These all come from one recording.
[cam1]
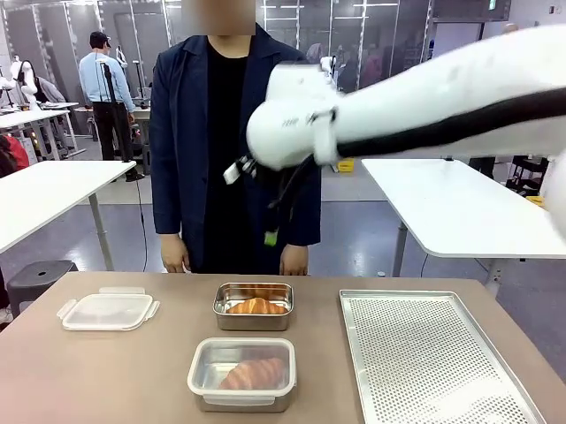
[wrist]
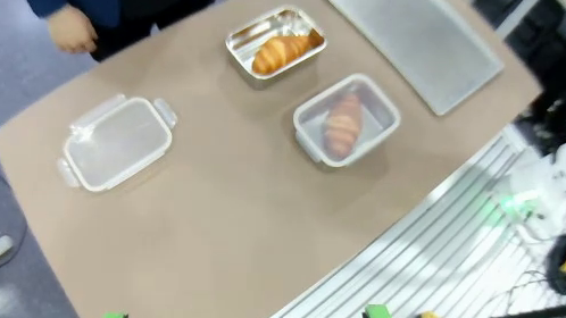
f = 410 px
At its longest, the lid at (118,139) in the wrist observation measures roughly 22.6 cm.
